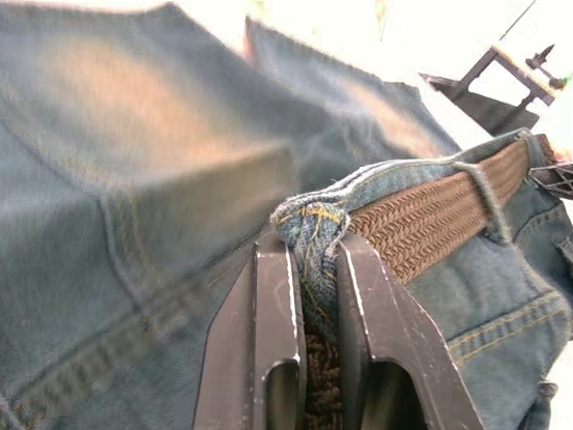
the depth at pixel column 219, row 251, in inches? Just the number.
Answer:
7.8
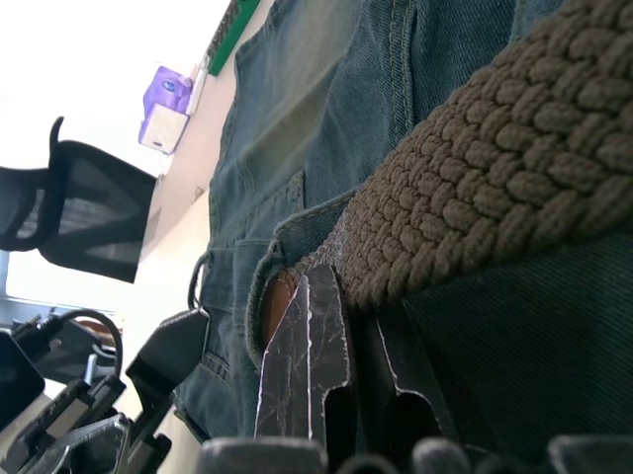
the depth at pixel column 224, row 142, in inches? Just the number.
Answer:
15.8
